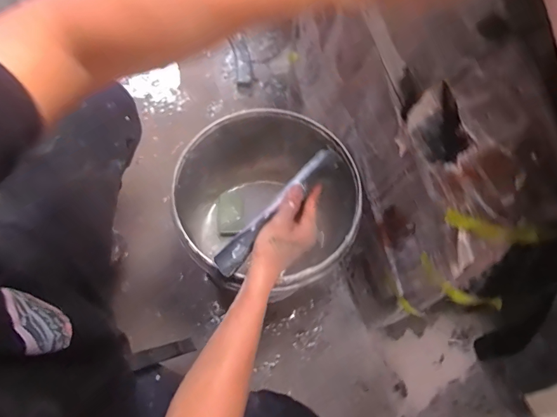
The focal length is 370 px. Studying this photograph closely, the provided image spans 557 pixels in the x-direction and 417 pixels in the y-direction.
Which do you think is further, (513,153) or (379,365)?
(379,365)

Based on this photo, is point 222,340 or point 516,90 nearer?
point 516,90

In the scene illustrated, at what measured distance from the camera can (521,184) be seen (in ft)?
1.216

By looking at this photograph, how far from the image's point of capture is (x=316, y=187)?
538 millimetres

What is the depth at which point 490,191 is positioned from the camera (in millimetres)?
397

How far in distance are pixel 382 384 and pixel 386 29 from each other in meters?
0.706

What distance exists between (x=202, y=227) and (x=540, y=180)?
24.70 inches

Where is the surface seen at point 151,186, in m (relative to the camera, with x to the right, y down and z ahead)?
(-0.332, -0.059, 0.971)

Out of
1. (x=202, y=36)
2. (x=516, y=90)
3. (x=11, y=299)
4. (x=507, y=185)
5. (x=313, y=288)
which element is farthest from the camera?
(x=313, y=288)

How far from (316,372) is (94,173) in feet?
1.985

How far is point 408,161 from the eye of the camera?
51.0cm

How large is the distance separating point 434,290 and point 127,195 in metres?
0.777

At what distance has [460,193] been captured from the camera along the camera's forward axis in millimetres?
423

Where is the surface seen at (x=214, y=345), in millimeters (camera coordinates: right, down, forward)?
(-83, 177, 478)

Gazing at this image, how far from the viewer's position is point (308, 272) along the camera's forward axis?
548mm

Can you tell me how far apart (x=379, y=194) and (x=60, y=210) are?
50.2cm

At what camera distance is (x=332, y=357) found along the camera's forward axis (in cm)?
82.7

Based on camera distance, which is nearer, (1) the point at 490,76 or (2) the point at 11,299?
(2) the point at 11,299

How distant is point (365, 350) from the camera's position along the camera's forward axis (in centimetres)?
82.8

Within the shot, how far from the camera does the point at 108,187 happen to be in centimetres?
60.9

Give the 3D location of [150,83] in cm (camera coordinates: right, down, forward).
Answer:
(-37.5, -36.3, 107.9)

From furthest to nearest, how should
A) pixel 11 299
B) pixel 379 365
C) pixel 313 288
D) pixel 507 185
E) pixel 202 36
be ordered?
pixel 313 288, pixel 379 365, pixel 507 185, pixel 202 36, pixel 11 299

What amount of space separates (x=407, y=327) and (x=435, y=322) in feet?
0.207
